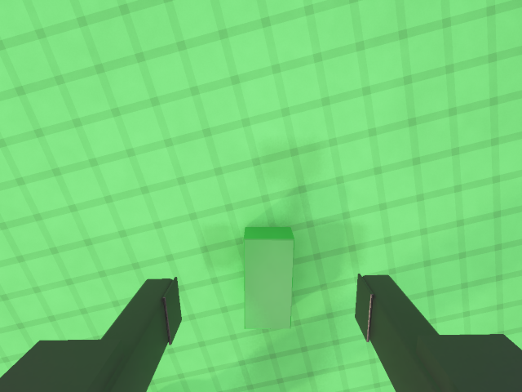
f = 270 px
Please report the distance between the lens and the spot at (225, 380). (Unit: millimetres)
I'd estimate 268 mm.

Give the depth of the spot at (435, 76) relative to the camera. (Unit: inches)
Close to 7.9 in.

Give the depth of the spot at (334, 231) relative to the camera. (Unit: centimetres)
I'd say 23.0 cm.

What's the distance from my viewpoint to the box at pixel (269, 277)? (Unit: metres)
Roughly 0.210 m.

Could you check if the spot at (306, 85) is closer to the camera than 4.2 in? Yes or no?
no

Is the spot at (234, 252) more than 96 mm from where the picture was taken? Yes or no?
yes

